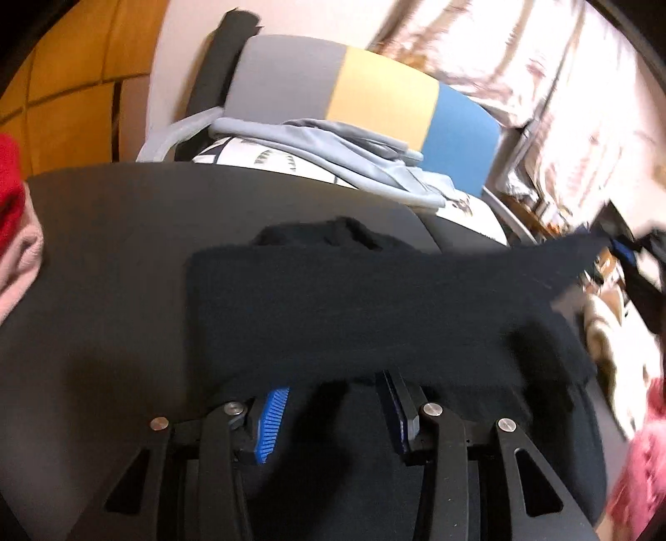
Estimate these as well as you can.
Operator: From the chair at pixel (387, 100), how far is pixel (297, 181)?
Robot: 715 mm.
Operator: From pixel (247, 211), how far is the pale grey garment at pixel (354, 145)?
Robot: 605 mm.
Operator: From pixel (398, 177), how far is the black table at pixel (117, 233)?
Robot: 747 mm.
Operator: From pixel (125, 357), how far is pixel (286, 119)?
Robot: 913 mm.
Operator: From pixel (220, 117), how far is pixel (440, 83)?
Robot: 866 mm.
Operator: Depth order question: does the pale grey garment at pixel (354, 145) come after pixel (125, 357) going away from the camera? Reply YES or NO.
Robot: YES.
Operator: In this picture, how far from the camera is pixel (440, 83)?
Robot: 709 mm.
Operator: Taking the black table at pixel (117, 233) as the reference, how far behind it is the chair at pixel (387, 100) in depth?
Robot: 555 mm.
